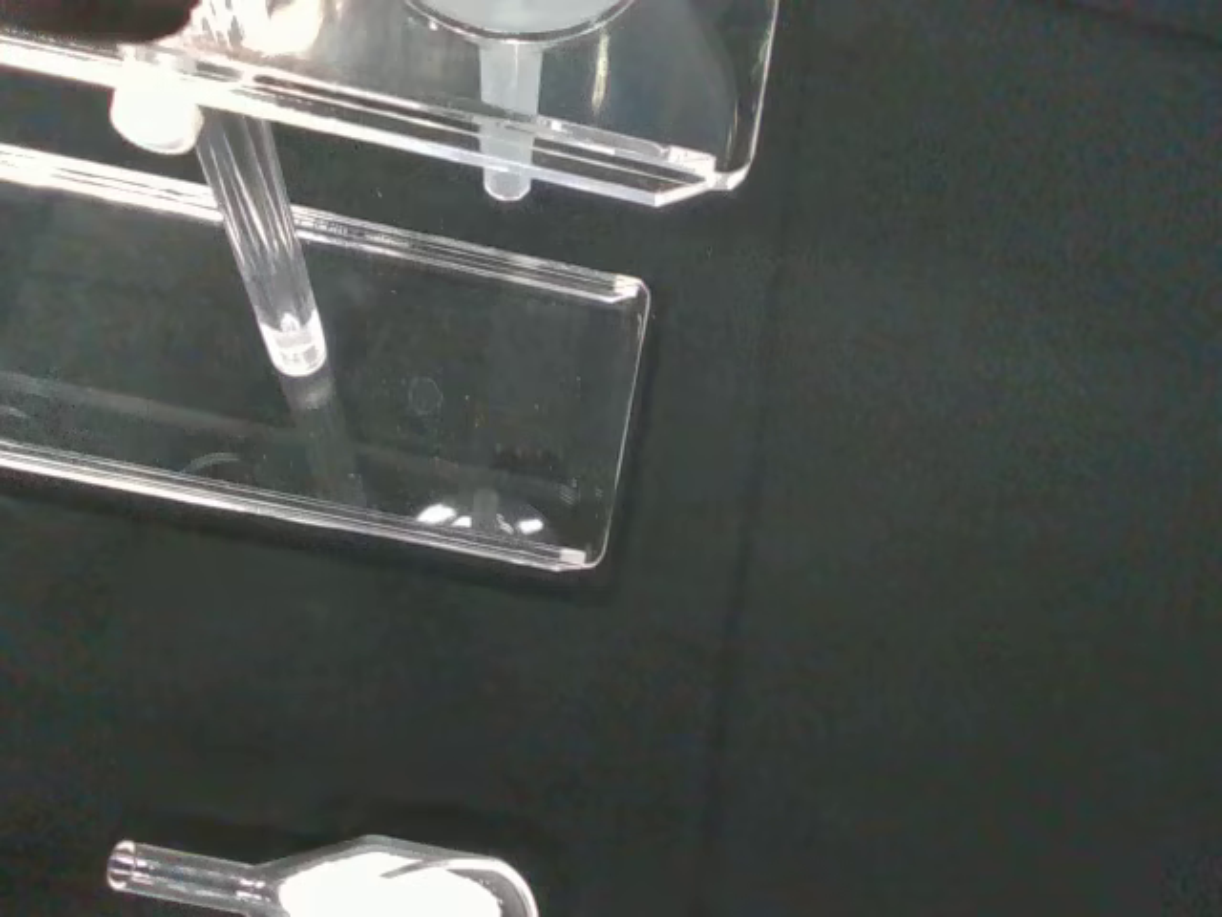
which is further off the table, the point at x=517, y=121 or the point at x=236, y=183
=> point at x=517, y=121
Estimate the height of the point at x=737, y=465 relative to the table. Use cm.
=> 0.0
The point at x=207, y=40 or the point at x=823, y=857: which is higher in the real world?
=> point at x=207, y=40
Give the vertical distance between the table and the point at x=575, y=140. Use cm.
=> 18.5
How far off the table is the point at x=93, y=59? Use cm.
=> 17.9
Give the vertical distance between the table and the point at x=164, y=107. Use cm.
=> 15.9
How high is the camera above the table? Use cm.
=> 32.8
